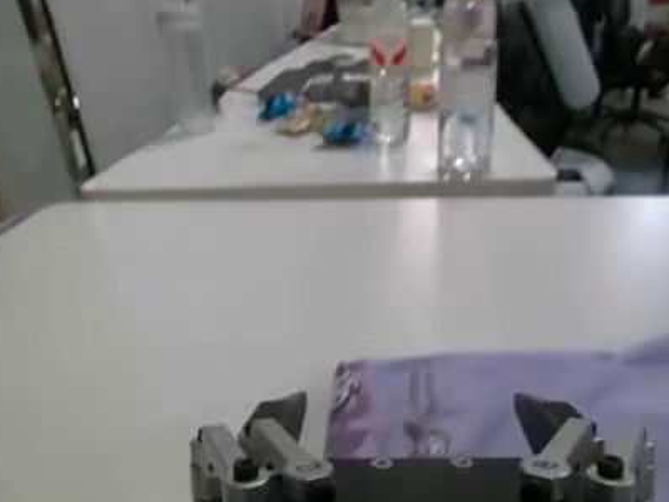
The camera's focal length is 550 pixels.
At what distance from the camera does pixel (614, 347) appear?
around 340 mm

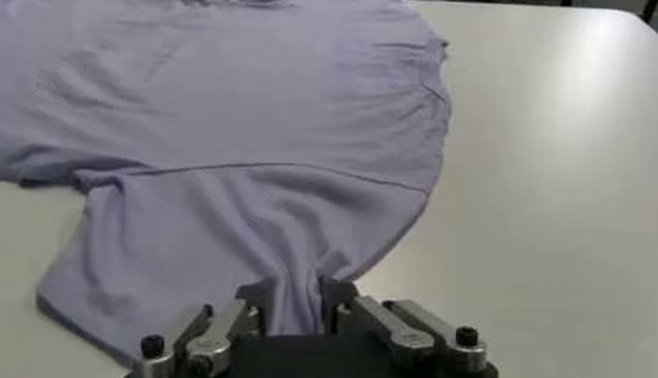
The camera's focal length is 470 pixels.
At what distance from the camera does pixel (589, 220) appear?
around 277 mm

